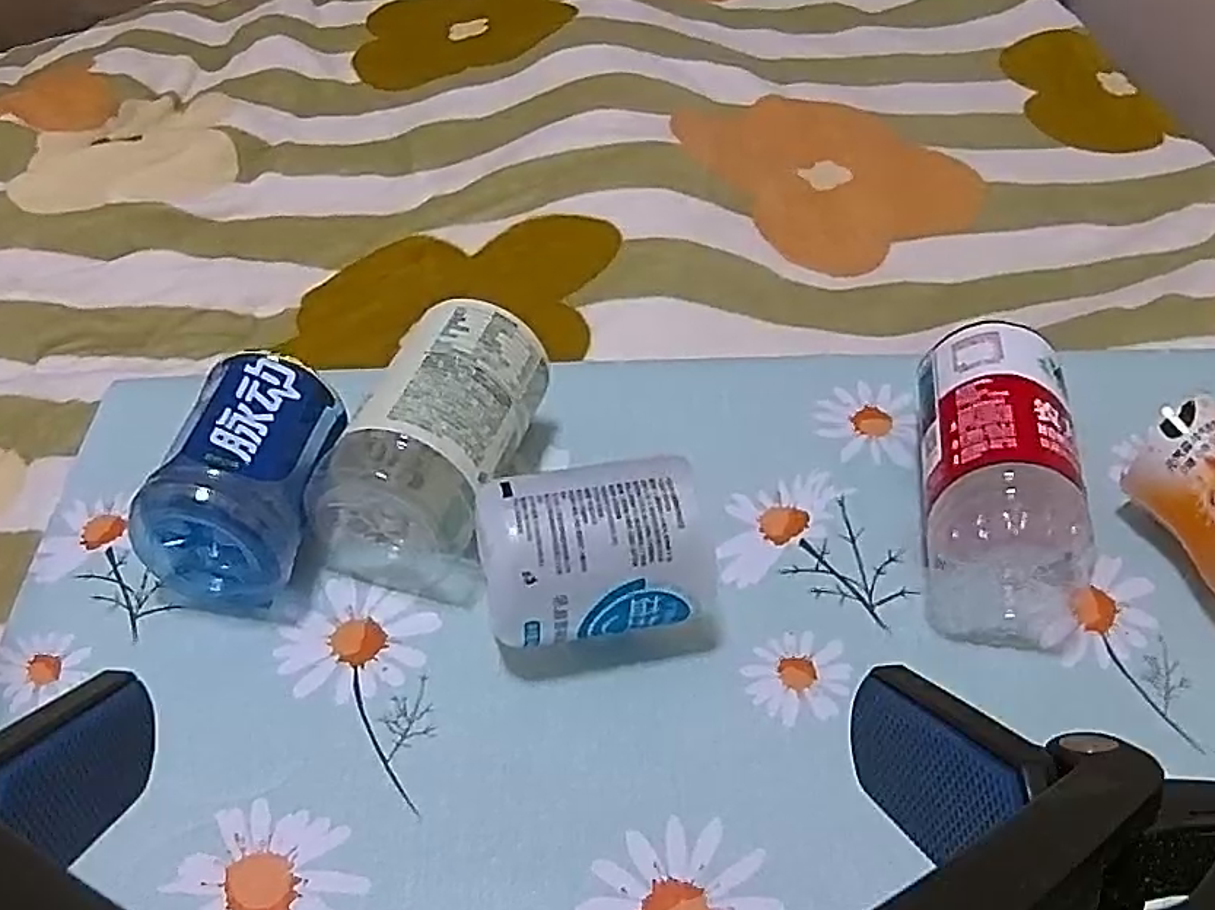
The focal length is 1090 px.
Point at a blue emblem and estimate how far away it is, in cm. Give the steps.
Position in the image: (639, 608)
Endpoints: (587, 613), (682, 596)
Apparent size = √((682 - 587)² + (613 - 596)²) = 97 px
Actual size ≈ 3.3 cm
Distance from the camera = focal length × actual size / apparent size = 1090 × 3.3 / 97 = 37.1 cm
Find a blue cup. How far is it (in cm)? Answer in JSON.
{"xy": [237, 476], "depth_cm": 38.5}
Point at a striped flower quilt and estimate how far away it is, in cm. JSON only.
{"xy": [598, 152], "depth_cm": 92.0}
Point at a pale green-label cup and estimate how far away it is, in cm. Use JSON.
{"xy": [441, 444], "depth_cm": 39.0}
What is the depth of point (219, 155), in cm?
103.9
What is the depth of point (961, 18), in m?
1.163
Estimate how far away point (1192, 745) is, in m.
0.331
